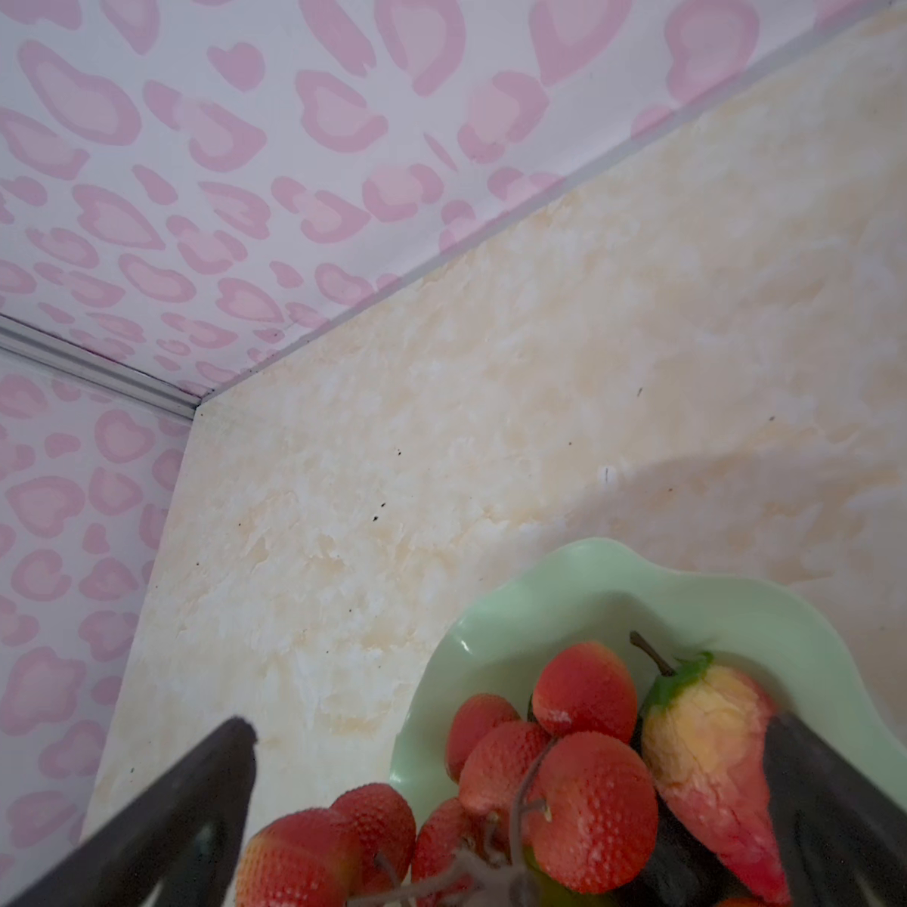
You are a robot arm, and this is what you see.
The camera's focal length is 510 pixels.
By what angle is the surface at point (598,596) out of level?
41°
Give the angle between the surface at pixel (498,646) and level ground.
48°
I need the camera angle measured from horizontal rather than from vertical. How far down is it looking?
42°
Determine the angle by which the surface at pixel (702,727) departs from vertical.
81°
